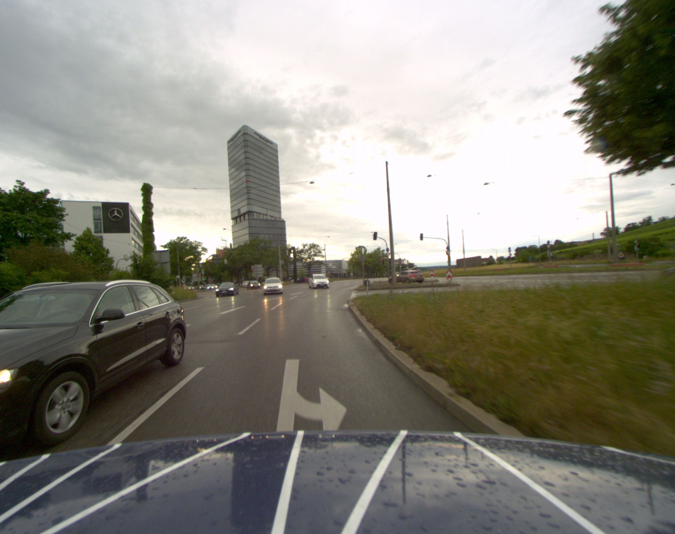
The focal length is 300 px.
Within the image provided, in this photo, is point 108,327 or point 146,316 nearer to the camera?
point 108,327

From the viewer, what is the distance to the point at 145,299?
468 centimetres

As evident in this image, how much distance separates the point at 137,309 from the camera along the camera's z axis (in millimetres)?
4910

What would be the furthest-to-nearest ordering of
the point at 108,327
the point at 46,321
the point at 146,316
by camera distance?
the point at 146,316 > the point at 46,321 > the point at 108,327

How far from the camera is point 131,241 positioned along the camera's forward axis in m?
68.6

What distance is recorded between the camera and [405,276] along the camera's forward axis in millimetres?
33073

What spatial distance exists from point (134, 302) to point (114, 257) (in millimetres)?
79926

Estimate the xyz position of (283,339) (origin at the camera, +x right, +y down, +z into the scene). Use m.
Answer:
(-1.45, 1.90, 7.86)

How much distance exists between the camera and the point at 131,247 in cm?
6852

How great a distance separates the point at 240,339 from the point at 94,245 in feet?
234

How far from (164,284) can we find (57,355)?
21749mm

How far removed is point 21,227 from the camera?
25311 millimetres

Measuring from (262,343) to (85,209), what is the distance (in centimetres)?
8164

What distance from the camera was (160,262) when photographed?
22468mm

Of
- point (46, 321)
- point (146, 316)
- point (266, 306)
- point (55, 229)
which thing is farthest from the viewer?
point (55, 229)

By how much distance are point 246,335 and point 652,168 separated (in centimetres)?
982

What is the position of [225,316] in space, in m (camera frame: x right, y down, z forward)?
(-4.93, 2.15, 12.77)

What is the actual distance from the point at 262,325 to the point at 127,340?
6651 mm

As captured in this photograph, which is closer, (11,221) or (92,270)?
(92,270)

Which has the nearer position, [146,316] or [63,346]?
[63,346]

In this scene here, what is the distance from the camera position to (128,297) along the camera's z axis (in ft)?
14.0

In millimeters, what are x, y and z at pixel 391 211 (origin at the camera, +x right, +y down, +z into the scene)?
(4974, -5251, 30220)

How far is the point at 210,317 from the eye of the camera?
12.3 metres
